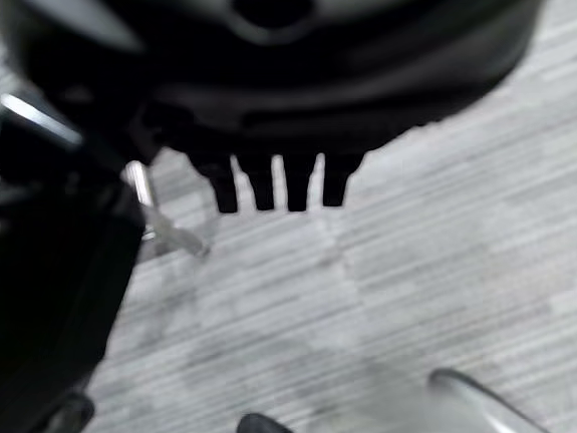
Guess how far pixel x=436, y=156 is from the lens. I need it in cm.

About 61.3 centimetres.

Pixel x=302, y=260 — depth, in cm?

The depth is 63.5 centimetres.

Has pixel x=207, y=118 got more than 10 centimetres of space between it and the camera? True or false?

false

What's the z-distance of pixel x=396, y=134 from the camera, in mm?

80 millimetres.

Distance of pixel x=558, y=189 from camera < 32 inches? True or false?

true

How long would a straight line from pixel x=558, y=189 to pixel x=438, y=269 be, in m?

0.252 metres

